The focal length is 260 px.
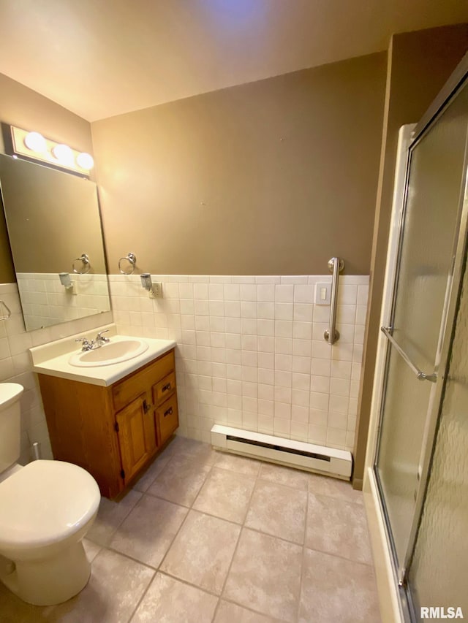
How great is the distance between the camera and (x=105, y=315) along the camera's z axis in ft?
6.31

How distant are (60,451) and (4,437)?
0.45 metres

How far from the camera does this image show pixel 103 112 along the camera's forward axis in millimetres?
1627

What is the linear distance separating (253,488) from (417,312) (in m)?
1.35

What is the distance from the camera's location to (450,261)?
0.81 meters

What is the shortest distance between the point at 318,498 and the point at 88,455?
4.40 feet

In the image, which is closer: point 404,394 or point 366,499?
point 404,394

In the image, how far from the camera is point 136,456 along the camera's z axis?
1531mm

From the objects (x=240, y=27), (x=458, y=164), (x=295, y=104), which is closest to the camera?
(x=458, y=164)

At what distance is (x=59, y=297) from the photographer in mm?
1605

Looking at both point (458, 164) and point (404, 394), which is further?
point (404, 394)

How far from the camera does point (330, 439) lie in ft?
5.38

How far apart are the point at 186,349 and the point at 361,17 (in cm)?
185

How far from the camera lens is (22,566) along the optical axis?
1012mm

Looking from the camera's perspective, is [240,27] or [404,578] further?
[240,27]

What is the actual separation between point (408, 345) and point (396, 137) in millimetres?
943

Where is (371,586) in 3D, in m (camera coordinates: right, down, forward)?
(0.58, 1.15, 1.08)

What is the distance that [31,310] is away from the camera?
4.73 feet

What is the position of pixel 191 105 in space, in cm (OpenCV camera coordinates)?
(-25, -121, 150)

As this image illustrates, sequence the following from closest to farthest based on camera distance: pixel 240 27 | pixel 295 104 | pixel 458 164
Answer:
pixel 458 164
pixel 240 27
pixel 295 104

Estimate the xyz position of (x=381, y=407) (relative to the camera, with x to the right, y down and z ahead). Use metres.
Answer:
(0.78, 0.51, 1.35)

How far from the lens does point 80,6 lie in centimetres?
96

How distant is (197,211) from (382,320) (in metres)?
1.23
